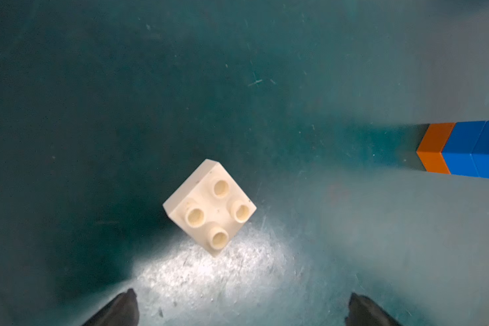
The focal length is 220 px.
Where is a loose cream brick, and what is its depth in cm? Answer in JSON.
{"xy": [209, 207], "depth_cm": 10.0}
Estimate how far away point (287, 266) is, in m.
0.153
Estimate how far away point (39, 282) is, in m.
0.093
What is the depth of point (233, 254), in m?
0.133
